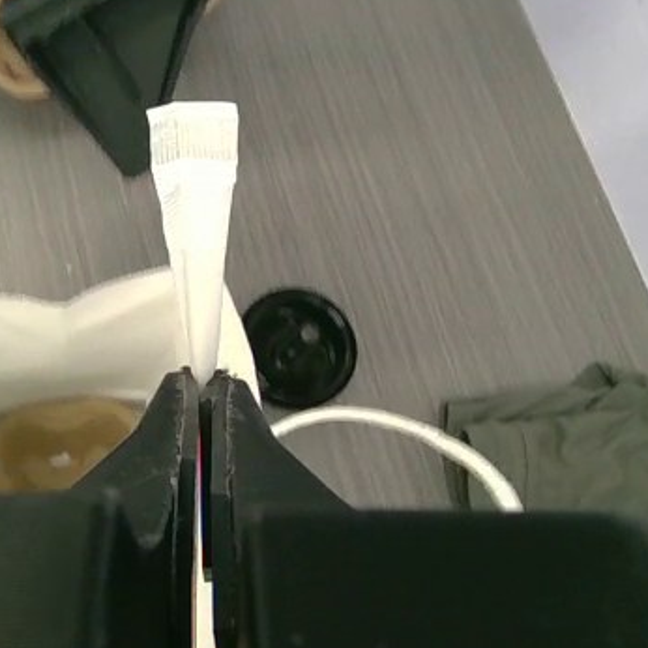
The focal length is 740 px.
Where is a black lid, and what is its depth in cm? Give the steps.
Position in the image: (302, 338)
Endpoints: (288, 289), (317, 405)
Span in pixels = sqrt((317 - 288)^2 + (405 - 289)^2) = 120 px
Real span ≈ 8.7 cm
Depth = focal length * real span / span in pixels = 740 * 8.7 / 120 = 53.6 cm
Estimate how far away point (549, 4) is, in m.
0.696
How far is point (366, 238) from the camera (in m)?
0.595
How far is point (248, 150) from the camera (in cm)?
60.0
